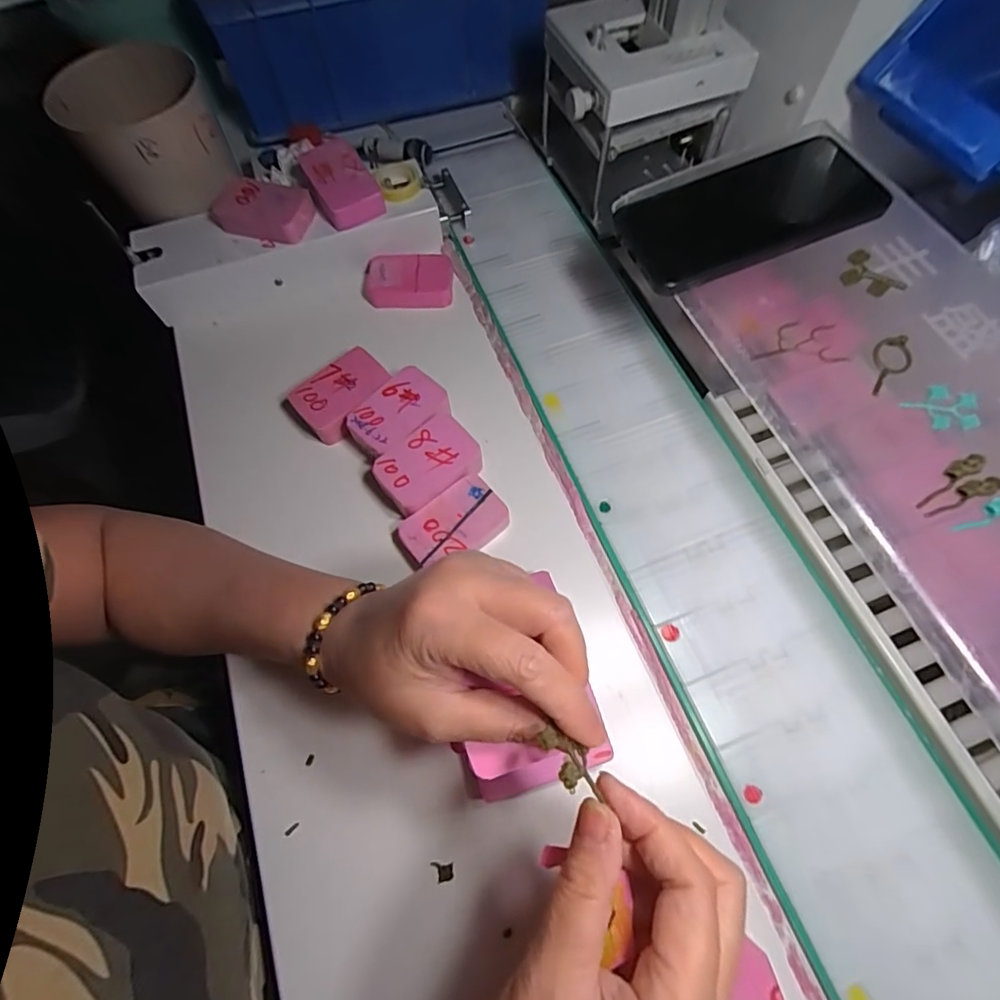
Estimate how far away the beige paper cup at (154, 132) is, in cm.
43.5
